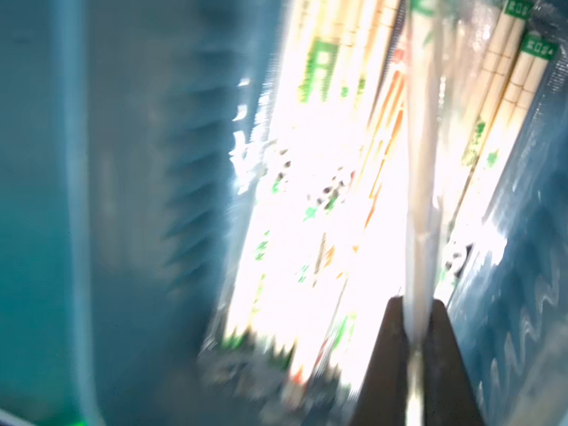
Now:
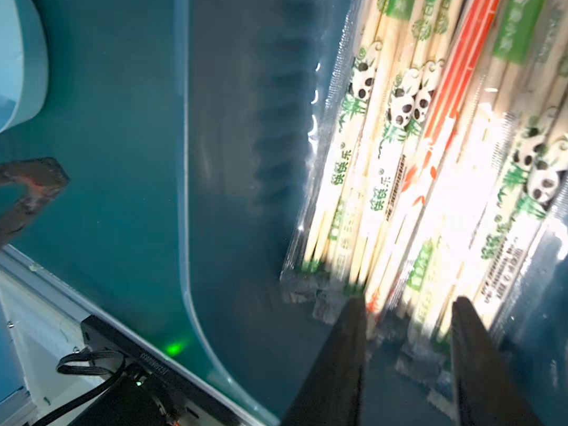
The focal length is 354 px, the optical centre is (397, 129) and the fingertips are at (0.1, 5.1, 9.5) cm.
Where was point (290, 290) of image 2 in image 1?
[213, 367]
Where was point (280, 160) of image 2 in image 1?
[196, 240]
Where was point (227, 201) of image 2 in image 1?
[136, 289]
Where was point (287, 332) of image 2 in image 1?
[210, 414]
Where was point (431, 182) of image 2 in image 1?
[352, 257]
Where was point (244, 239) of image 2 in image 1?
[157, 323]
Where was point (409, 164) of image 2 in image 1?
[331, 241]
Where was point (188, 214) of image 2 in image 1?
[90, 311]
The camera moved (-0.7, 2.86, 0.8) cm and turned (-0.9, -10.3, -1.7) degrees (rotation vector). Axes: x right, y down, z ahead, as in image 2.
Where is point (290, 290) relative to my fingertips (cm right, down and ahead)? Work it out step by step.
Same point in image 1: (213, 367)
Lens distortion: small, but non-square pixels can throw off triangulation
Depth ~ 18.5 cm
Right of the camera ~ -5.6 cm
Down from the camera ~ 7.9 cm
From the fingertips = (right, down, depth) - fingertips = (-5.6, 7.9, 18.5) - (0.1, 5.1, 9.5) = (-5.7, 2.8, 9.0) cm
Between the fingers? no
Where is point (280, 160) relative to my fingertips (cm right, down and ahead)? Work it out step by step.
Same point in image 1: (196, 240)
Lens distortion: small, but non-square pixels can throw off triangulation
Depth ~ 16.8 cm
Right of the camera = (x - centre x) * depth / focal length = (280 - 397) * 16.8 / 354 = -5.6 cm
Down from the camera = (y - centre y) * depth / focal length = (160 - 129) * 16.8 / 354 = 1.5 cm
From the fingertips = (right, down, depth) - fingertips = (-5.6, 1.5, 16.8) - (0.1, 5.1, 9.5) = (-5.7, -3.6, 7.3) cm
Between the fingers? no
